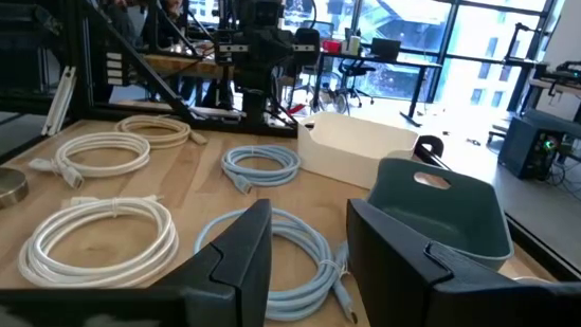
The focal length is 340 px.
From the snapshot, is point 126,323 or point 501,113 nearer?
point 126,323

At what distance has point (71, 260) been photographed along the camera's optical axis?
0.328 metres

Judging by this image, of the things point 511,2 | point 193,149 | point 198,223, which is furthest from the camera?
point 511,2

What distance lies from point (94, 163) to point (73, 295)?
0.565m

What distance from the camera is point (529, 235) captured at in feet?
1.519

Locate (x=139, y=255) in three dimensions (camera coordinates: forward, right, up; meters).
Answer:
(0.326, -0.145, -0.088)

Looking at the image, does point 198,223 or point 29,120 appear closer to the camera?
point 198,223

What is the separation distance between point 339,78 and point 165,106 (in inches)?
154.49

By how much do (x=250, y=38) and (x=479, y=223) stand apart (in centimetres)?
43.2

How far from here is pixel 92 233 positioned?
0.371 m

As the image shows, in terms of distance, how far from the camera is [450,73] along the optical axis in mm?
4513

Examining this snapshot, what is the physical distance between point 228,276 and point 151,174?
1.642 feet

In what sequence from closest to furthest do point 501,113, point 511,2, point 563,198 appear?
point 563,198 < point 511,2 < point 501,113

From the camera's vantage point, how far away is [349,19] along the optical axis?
417.9cm

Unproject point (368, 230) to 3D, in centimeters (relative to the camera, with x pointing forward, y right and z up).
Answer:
(9.4, 2.1, -1.8)

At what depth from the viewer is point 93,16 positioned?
2.108ft

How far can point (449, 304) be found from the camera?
0.060m

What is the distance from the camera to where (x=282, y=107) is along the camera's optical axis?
0.766m

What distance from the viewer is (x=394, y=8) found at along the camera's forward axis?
164.13 inches

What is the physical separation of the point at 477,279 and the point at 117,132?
63.2cm

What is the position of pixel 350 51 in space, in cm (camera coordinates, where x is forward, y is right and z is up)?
(415.3, 72.6, 135.5)

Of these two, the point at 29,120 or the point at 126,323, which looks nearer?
the point at 126,323

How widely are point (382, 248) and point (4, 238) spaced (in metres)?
0.410
